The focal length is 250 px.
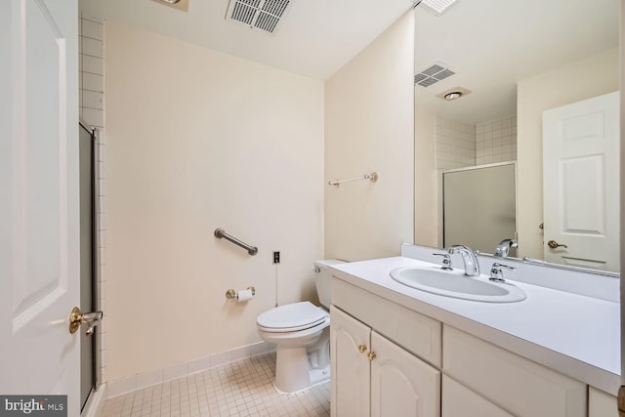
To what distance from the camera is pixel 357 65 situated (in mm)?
1913

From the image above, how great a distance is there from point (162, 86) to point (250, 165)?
77 cm

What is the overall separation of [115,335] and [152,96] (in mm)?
1559

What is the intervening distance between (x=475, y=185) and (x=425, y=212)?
31 cm

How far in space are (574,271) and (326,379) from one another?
4.91 ft

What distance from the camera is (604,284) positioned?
828 millimetres

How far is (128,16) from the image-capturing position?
5.00ft

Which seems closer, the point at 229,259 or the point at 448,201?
the point at 448,201

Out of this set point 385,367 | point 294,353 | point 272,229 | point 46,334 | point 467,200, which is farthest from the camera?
point 272,229

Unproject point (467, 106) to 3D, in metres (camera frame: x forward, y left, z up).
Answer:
(1.32, -0.82, 0.54)

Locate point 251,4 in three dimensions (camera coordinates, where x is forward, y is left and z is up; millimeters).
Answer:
(1437, 352, 1175)

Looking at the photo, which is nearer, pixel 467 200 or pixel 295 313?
pixel 467 200

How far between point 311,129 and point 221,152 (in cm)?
82

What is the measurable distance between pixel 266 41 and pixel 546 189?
6.03 feet

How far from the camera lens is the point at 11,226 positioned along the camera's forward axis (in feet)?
1.40

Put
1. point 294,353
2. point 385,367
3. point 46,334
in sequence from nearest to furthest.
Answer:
point 46,334 < point 385,367 < point 294,353

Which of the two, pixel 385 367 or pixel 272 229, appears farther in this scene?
pixel 272 229

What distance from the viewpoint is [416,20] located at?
147 centimetres

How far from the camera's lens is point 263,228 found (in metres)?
2.01

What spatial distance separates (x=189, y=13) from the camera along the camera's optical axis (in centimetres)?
151

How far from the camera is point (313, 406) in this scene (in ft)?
4.80

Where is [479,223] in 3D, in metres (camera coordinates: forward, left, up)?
(1.27, -0.85, -0.07)

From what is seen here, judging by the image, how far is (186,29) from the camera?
1643 mm
